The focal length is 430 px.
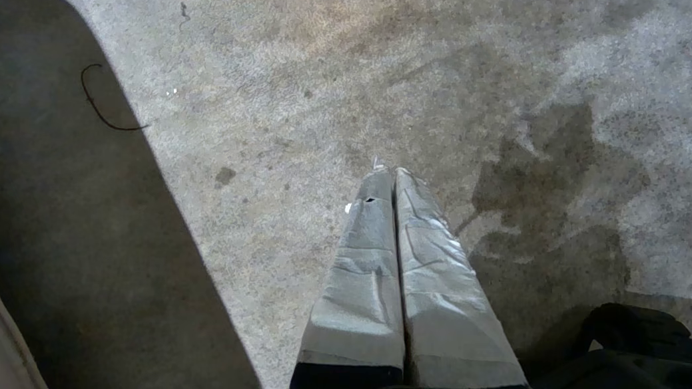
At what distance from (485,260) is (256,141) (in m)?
0.317

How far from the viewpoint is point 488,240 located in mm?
529

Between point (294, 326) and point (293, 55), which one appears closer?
point (293, 55)

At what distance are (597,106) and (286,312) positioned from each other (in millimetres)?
452

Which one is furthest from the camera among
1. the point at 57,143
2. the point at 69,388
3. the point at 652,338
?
the point at 69,388

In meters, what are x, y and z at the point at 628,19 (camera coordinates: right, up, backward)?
(0.322, 0.200, -0.490)

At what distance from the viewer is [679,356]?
419 millimetres

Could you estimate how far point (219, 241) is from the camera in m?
0.533

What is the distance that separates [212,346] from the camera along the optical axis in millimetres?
553

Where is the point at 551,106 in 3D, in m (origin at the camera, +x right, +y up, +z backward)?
(0.241, 0.104, -0.505)

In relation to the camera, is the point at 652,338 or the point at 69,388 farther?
the point at 69,388

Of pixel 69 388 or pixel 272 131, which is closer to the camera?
pixel 272 131

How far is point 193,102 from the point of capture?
0.510 meters

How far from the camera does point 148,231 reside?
1.746 ft

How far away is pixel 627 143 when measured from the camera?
50.9 centimetres

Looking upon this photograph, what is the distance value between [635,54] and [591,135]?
10.2 cm

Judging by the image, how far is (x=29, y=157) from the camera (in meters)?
0.521

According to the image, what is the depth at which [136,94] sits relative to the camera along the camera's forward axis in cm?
51.0

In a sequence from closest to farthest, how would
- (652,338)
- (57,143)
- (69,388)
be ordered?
(652,338)
(57,143)
(69,388)

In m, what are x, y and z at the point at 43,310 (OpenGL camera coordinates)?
(-0.387, -0.150, -0.548)

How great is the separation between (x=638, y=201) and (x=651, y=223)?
1.33 inches

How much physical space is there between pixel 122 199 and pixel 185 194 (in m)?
0.079

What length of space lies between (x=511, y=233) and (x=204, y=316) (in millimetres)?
399
